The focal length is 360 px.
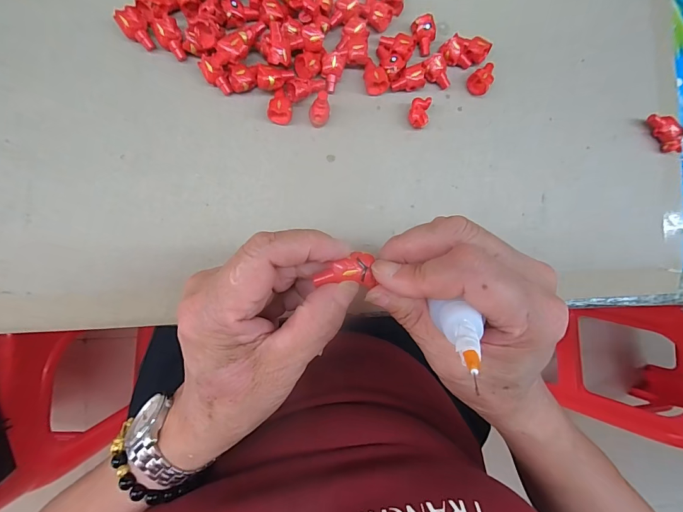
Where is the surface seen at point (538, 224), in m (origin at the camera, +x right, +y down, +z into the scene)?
(0.156, -0.025, 0.282)

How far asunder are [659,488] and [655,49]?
1382 millimetres

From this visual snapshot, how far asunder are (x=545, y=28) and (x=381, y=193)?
0.611 feet

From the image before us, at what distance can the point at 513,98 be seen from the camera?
0.278 meters

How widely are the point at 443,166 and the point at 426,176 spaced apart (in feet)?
0.050

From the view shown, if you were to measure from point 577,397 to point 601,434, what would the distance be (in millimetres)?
363

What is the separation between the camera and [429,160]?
270 millimetres

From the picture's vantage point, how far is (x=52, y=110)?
0.231 meters

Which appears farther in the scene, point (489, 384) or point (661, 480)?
point (661, 480)

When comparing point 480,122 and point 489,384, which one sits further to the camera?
point 480,122

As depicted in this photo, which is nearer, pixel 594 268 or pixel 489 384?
pixel 489 384

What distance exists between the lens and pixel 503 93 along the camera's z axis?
27.6 centimetres

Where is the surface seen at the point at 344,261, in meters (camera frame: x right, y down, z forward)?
(0.001, 0.003, 0.174)

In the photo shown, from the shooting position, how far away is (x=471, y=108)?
27.3 centimetres

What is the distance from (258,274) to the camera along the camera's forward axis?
0.154 m

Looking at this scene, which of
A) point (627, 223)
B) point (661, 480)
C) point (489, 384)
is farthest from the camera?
point (661, 480)

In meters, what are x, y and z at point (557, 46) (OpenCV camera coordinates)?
(0.172, -0.167, 0.284)

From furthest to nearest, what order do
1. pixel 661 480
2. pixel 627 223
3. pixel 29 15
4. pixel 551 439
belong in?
pixel 661 480 > pixel 627 223 > pixel 29 15 > pixel 551 439

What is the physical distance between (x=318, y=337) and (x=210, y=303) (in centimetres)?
5.1

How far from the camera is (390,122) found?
0.876 ft

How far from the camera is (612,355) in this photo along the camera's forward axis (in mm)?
1094

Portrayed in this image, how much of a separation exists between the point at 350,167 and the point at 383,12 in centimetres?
11.1

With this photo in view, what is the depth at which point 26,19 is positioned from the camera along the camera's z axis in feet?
0.754
